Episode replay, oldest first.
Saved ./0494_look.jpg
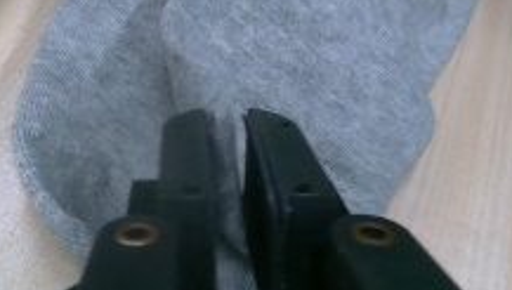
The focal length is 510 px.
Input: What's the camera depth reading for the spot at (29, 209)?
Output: The spot at (29, 209) is at a depth of 10.1 centimeters.
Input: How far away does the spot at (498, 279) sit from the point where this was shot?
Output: The spot at (498, 279) sits 14.3 centimeters from the camera.
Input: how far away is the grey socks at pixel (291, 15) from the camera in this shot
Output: Relative to the camera, the grey socks at pixel (291, 15) sits at a depth of 12.1 centimeters.
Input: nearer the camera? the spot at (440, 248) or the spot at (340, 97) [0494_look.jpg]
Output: When the spot at (440, 248) and the spot at (340, 97) are compared by distance to the camera, the closer is the spot at (340, 97).
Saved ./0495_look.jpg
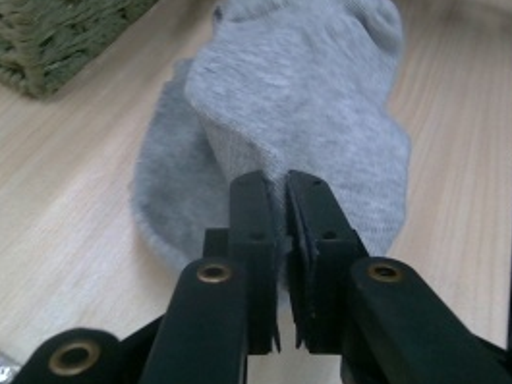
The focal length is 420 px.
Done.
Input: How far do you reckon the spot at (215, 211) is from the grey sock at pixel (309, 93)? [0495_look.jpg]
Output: Between the spot at (215, 211) and the grey sock at pixel (309, 93), the distance is 4.8 centimeters.
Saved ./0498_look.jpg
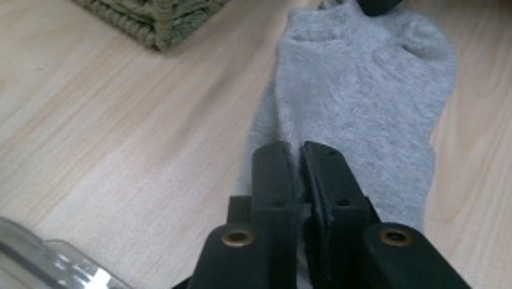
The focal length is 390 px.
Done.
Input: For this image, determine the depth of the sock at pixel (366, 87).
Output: Seen from the camera, the sock at pixel (366, 87) lies at a depth of 16.9 centimeters.
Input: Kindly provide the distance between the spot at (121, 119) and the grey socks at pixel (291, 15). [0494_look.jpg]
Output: Between the spot at (121, 119) and the grey socks at pixel (291, 15), the distance is 4.8 centimeters.
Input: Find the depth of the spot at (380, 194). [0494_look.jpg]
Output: The camera is separated from the spot at (380, 194) by 11.6 centimeters.
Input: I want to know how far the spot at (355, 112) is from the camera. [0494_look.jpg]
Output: The distance from the camera to the spot at (355, 112) is 12.0 centimeters.
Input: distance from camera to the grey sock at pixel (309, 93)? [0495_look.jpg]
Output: The grey sock at pixel (309, 93) appears at a camera distance of 13.2 centimeters.
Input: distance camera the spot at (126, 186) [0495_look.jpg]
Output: The spot at (126, 186) appears at a camera distance of 15.2 centimeters.
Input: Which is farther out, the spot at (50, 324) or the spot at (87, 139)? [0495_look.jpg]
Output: Of the pair the spot at (50, 324) and the spot at (87, 139), the one farther out is the spot at (87, 139).
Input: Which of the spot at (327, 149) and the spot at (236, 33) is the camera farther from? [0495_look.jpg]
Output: From the camera's viewpoint, the farther of the spot at (327, 149) and the spot at (236, 33) is the spot at (236, 33).
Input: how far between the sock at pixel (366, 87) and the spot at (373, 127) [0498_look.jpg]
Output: The real-world distance between the sock at pixel (366, 87) and the spot at (373, 127) is approximately 2.1 centimeters.
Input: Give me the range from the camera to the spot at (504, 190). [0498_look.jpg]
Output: The spot at (504, 190) is at a depth of 16.9 centimeters.
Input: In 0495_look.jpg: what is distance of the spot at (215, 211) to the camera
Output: Along the camera's viewing axis, the spot at (215, 211) is 13.4 centimeters out.
